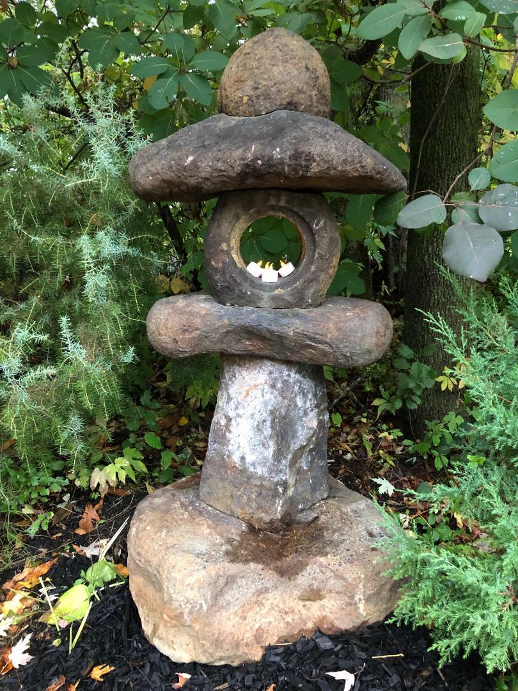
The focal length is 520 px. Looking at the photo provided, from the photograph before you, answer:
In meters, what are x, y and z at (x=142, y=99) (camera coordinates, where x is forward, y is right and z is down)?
(2.55, -0.57, -1.20)

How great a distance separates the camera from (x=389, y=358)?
444 cm

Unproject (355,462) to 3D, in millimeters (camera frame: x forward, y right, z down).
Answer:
(3516, 650, 793)

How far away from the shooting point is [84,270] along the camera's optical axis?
8.79ft

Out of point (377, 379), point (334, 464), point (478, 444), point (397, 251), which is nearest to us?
point (478, 444)

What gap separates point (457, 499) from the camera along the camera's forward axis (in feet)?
6.45

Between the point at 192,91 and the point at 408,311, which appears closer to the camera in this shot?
the point at 192,91

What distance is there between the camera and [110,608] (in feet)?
7.62

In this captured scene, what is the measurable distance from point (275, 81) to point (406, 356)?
213 cm

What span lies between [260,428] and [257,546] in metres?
0.50

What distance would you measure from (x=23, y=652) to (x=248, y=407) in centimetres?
138

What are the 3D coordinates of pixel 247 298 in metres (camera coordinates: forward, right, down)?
(2.21, -0.05, -0.20)

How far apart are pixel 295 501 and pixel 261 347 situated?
2.54 feet

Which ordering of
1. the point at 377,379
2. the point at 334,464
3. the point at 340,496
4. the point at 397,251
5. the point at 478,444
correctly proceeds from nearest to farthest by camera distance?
the point at 478,444
the point at 340,496
the point at 334,464
the point at 377,379
the point at 397,251

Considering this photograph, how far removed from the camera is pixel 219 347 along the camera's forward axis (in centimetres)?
222

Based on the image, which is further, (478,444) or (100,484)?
(100,484)

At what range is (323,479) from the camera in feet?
8.29

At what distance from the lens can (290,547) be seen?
7.34 feet

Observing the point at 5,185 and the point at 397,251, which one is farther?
the point at 397,251

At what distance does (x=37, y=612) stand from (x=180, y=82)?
2.47 m

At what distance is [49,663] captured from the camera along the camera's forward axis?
2109 millimetres

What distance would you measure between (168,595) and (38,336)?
1.31 metres

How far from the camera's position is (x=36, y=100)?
8.85ft
